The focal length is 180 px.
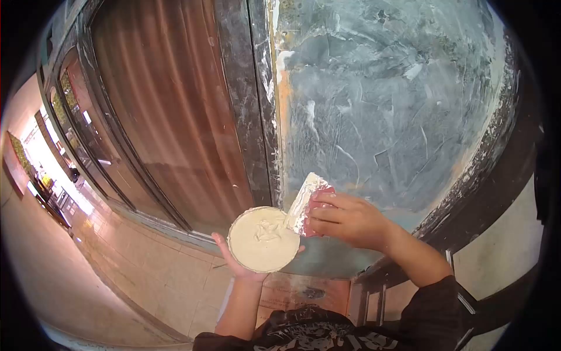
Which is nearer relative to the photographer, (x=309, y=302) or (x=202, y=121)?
(x=202, y=121)

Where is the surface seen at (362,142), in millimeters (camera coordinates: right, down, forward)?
(204, -84, 371)

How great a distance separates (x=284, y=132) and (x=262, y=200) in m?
0.313

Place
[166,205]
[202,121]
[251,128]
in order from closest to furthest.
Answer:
[251,128] < [202,121] < [166,205]

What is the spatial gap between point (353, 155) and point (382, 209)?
0.828 feet

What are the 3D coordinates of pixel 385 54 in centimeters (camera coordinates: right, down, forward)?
(19.9, -22.3, 21.6)

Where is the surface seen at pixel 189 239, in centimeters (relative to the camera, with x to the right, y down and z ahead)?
(-74.0, 53.0, 139.1)

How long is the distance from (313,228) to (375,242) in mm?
110

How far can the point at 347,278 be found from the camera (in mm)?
1192

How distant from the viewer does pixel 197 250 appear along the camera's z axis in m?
1.457

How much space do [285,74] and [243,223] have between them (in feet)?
1.071

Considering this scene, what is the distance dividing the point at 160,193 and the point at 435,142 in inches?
46.97

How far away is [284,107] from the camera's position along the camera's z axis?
0.360 m

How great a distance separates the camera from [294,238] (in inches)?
14.43

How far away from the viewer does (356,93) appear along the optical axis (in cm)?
29.6

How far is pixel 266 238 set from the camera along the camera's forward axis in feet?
1.202

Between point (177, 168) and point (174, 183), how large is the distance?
0.455 feet

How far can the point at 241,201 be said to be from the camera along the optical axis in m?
1.153

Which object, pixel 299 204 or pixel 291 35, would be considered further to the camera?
pixel 299 204

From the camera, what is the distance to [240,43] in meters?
0.274

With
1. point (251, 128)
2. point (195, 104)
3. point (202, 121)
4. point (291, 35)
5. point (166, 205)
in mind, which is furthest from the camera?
point (166, 205)

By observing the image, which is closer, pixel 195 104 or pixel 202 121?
pixel 195 104

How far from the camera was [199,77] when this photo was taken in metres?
0.591
